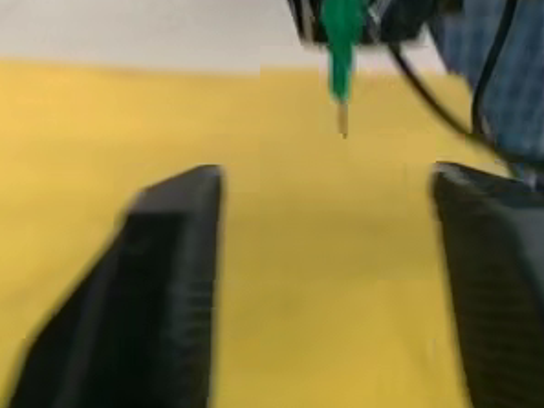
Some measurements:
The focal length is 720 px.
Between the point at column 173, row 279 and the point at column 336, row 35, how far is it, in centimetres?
6.5
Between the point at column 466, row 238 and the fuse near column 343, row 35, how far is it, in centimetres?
4.8
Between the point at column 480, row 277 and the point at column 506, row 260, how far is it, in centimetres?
0.9
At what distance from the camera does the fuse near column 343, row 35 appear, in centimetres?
11.9
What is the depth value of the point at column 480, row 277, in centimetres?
8.1
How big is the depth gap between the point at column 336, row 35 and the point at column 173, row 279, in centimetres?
5.0
